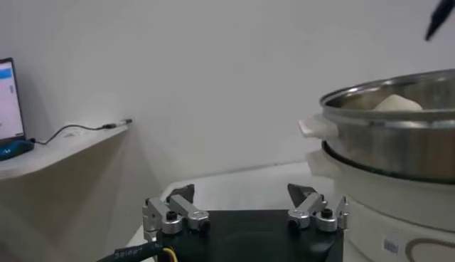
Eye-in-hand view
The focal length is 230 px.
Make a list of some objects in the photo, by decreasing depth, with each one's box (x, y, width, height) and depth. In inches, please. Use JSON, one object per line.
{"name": "laptop", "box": [0, 58, 26, 87], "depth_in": 26.5}
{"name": "blue computer mouse", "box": [0, 140, 34, 21], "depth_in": 19.7}
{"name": "white electric cooker", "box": [299, 70, 156, 192], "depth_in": 9.4}
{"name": "metal steamer pot", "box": [299, 69, 156, 115], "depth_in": 8.6}

